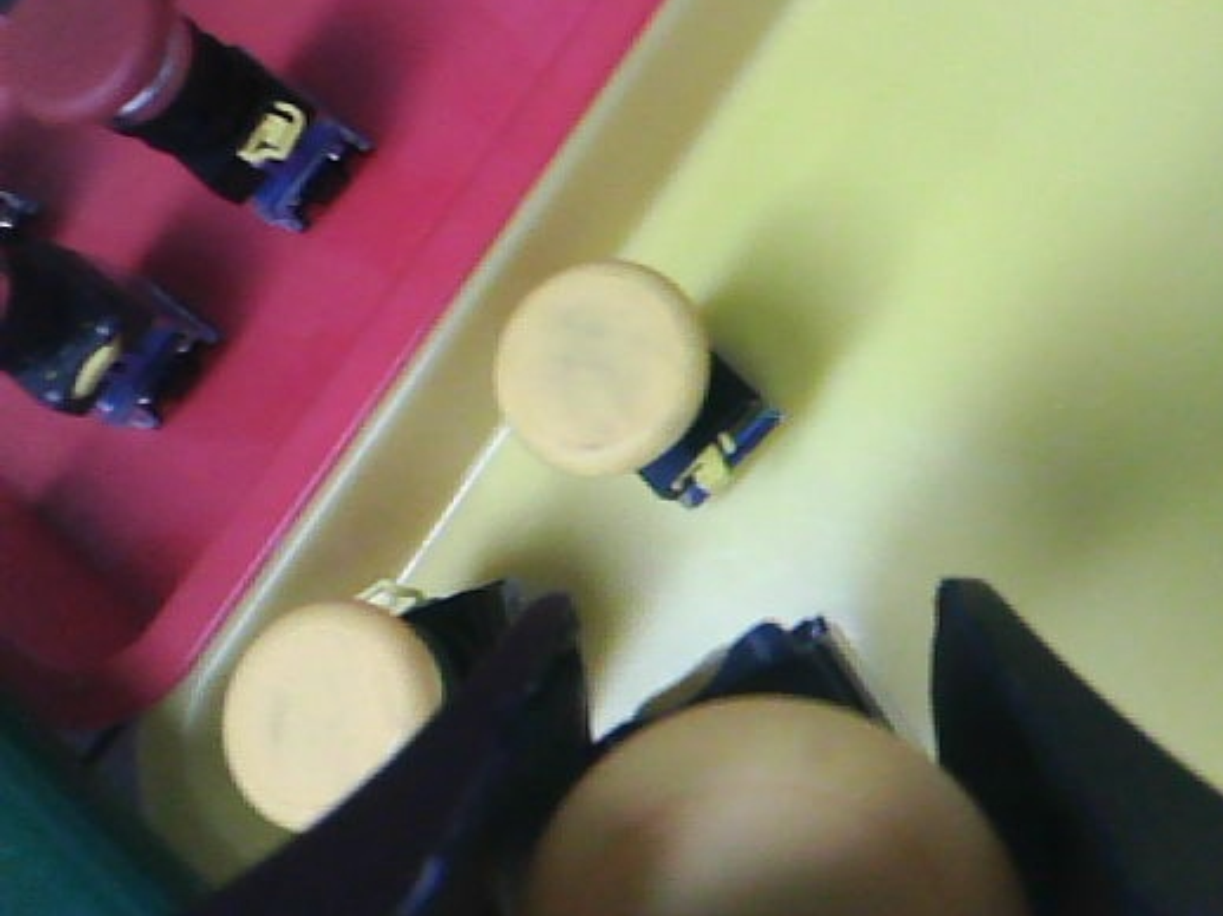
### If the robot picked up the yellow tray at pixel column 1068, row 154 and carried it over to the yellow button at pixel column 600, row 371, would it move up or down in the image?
Down

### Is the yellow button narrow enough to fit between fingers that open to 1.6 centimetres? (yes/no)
No

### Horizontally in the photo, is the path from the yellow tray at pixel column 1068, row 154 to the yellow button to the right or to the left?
Left

